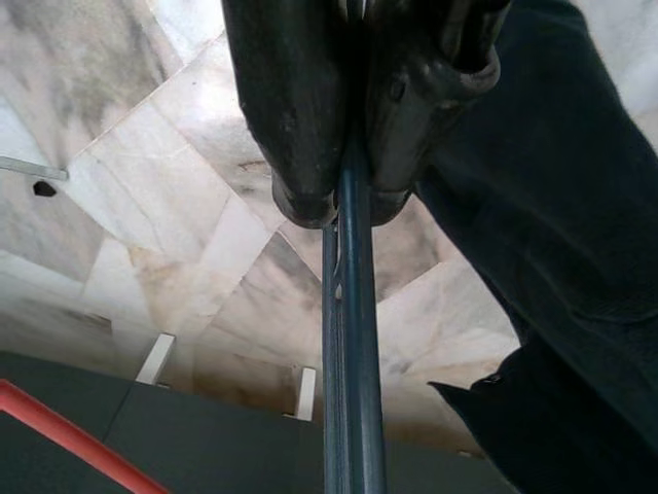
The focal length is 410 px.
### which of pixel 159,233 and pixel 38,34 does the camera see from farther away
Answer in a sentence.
Comparing pixel 38,34 and pixel 159,233, the more distant object is pixel 159,233.

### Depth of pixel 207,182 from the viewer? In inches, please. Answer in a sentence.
Measured from the camera, pixel 207,182 is 32.8 inches away.

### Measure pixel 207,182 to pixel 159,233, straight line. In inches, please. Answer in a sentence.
Between pixel 207,182 and pixel 159,233, the distance is 7.2 inches.

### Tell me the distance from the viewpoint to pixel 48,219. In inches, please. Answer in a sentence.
From where the picture was taken, pixel 48,219 is about 35.7 inches away.

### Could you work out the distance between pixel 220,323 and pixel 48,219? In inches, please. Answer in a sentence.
The segment joining pixel 220,323 and pixel 48,219 has a length of 18.1 inches.

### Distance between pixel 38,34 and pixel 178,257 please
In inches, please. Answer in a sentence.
The estimated distance from pixel 178,257 to pixel 38,34 is 19.0 inches.

